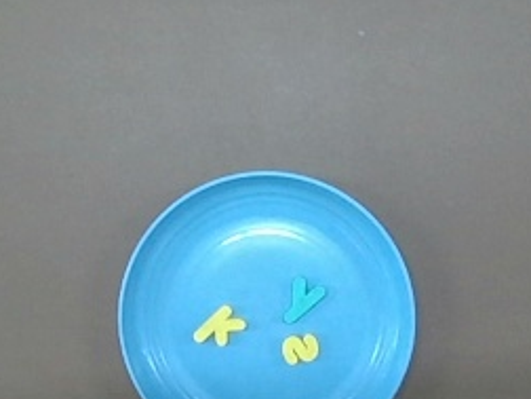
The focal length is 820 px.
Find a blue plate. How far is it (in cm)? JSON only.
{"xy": [268, 305], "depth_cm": 55.9}
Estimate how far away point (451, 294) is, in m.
0.564
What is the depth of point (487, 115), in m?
0.554
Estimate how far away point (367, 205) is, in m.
0.560
